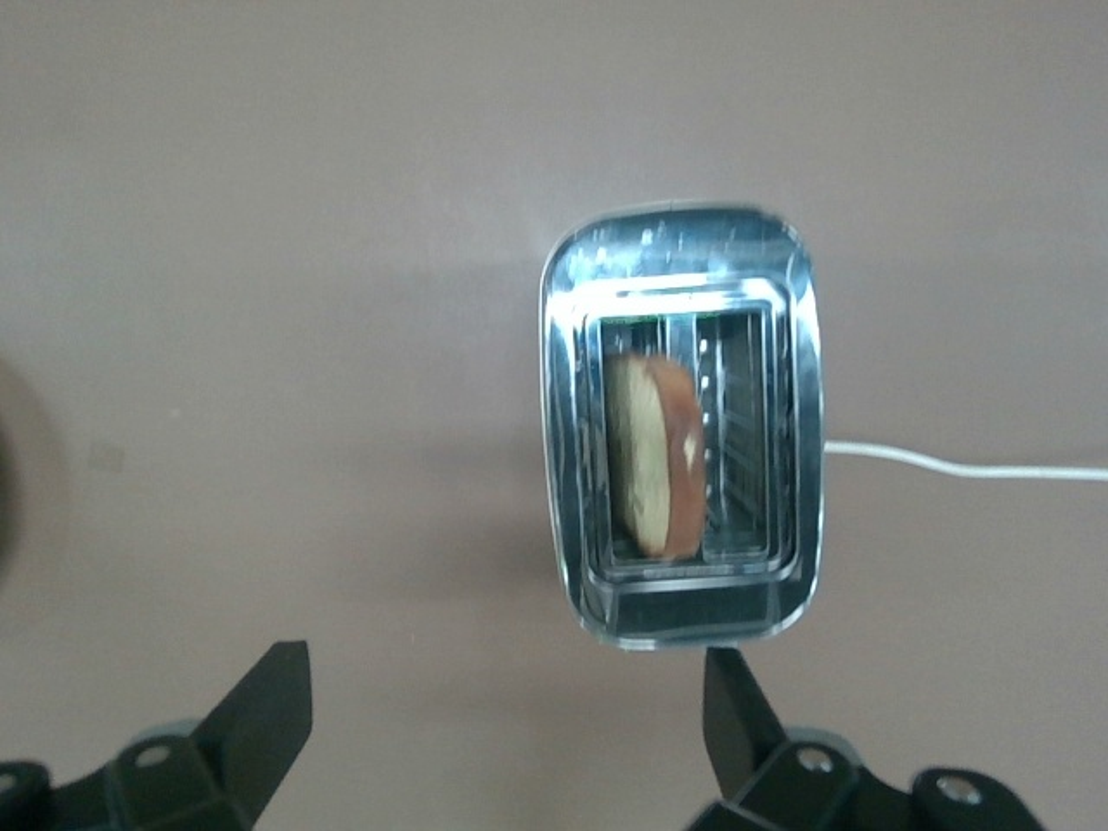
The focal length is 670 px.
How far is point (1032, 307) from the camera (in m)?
0.537
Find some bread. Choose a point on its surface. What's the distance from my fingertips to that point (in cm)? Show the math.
Where the fingertips would meet: pixel (514, 662), depth ≈ 16.4 cm
Bread: pixel (655, 425), depth ≈ 33.5 cm
Forward = object depth − fingertip depth = 33.5 − 16.4 = 17.1 cm
Right of the fingertips ≈ 5.9 cm
Down from the fingertips ≈ -5.6 cm
Distance = √(forward² + right² + down²) = √(17.1² + 5.9² + (-5.6)²) = 18.9 cm
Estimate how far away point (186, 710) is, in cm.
59.6
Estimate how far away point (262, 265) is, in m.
0.545
